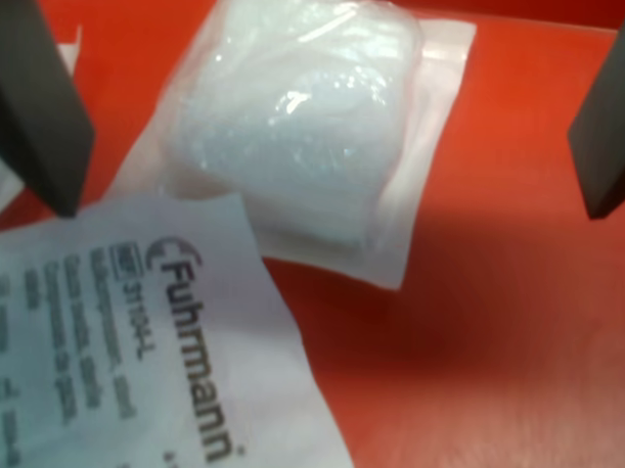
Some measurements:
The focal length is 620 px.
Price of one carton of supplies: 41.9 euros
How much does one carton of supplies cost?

41.9 euros

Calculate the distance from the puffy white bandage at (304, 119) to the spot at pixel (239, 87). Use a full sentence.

Taking depth into account, the puffy white bandage at (304, 119) and the spot at pixel (239, 87) are 16 mm apart.

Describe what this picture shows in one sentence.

Two dark gripper fingers are seen over a red surface holding a puffy white item in clear plastic and a white paper packet printed with the name Fuhrmann.

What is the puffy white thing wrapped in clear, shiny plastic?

It looks like a packaged wad of white dressing or bandage material.

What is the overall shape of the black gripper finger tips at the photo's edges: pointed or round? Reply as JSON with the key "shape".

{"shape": "pointed"}

